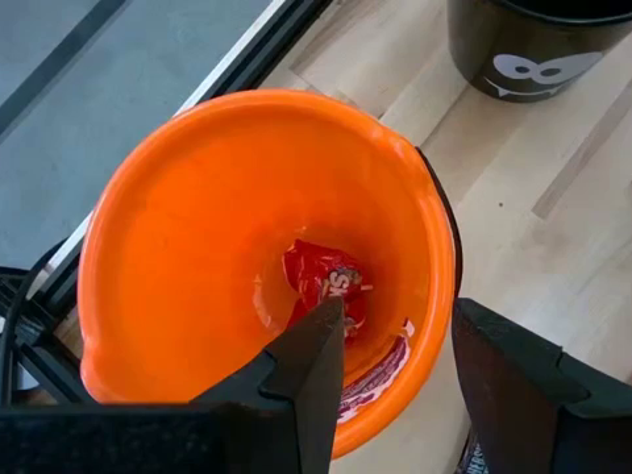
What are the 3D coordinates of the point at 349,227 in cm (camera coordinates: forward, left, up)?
(28.8, -2.3, 0.7)

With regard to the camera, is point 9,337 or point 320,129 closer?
point 320,129

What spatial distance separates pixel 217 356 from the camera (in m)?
0.255

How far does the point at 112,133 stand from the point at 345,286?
51.18 inches

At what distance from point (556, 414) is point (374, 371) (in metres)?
0.161

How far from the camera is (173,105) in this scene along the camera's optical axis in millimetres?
1341

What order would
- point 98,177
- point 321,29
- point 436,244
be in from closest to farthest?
1. point 436,244
2. point 321,29
3. point 98,177

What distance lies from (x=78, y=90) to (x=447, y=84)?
4.691ft

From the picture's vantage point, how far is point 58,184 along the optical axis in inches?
54.21

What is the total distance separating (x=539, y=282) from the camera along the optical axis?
0.938 feet

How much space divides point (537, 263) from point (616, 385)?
0.256 metres

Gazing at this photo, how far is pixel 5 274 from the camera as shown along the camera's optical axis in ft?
1.136

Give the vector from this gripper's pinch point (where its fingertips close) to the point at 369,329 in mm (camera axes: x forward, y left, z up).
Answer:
(178, -15, -43)

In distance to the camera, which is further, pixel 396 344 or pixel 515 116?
pixel 515 116

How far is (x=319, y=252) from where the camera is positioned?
0.292 m

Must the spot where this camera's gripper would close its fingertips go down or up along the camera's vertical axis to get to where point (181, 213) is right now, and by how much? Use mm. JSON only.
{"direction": "up", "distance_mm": 33}

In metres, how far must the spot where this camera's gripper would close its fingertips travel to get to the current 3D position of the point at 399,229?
0.120

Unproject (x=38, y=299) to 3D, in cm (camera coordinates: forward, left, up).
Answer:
(33.7, 20.4, -4.7)

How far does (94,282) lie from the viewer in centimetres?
20.4

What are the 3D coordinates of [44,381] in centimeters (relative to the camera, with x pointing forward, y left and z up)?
(32.3, 19.2, -10.3)

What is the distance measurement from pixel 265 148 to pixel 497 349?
0.599 ft

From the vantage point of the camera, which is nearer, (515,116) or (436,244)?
(436,244)

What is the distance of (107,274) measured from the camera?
20.9cm

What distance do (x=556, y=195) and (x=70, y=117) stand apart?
1497 millimetres

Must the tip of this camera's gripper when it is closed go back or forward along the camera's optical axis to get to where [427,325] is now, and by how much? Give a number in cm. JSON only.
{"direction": "forward", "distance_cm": 6.3}

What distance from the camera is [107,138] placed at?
1.370m

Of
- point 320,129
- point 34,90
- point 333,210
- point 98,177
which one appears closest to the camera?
point 320,129
